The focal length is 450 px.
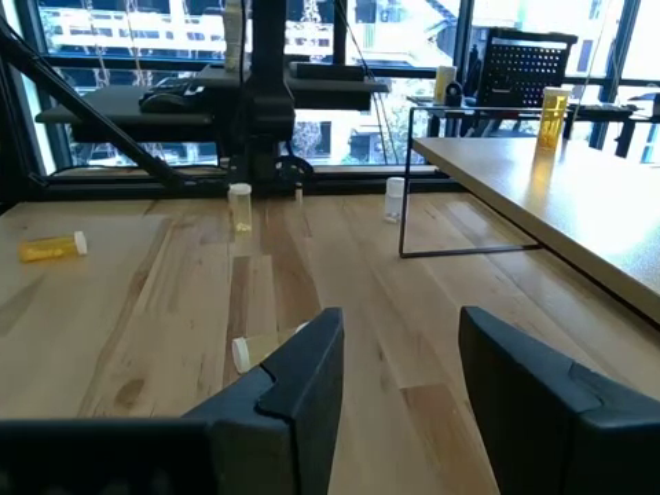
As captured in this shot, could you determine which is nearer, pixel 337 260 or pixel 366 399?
pixel 366 399

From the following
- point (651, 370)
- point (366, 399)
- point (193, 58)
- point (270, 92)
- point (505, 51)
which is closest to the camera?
point (366, 399)

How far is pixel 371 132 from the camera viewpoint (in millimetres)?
3588

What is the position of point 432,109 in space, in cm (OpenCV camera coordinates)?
(56.2, -75.4, 239.1)

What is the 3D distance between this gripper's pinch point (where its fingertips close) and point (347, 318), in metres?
0.319

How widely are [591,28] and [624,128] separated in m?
1.281

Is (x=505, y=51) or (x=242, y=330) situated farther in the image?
(x=505, y=51)

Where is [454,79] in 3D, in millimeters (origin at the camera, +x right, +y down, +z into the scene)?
(690, -932, 2410)

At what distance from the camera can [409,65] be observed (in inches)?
137.02

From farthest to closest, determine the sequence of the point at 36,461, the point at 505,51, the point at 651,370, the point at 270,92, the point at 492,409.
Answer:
1. the point at 505,51
2. the point at 270,92
3. the point at 651,370
4. the point at 492,409
5. the point at 36,461

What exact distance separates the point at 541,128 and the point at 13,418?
515 millimetres

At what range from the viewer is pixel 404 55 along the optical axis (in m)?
3.457

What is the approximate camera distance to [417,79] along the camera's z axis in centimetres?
351.1

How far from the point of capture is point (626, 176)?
360 millimetres

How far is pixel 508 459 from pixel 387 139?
371.7 cm

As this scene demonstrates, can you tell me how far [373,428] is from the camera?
302 millimetres

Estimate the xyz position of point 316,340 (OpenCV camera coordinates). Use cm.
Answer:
(-0.2, 1.8, 8.5)

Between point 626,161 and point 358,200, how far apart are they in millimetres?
403

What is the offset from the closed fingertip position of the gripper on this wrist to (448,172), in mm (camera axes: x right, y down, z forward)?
(88, -87, 288)

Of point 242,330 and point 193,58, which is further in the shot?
point 193,58

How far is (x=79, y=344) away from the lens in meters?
0.384

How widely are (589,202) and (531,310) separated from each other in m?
0.172

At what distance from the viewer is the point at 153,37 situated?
321.9 cm

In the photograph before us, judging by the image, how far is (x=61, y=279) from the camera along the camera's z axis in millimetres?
482

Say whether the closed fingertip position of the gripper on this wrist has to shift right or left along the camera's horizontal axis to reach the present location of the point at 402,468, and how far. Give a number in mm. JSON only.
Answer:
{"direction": "right", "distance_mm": 26}

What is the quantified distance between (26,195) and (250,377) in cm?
75.4

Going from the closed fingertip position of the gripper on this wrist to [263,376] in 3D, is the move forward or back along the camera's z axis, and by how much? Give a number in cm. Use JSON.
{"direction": "back", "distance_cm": 3.7}
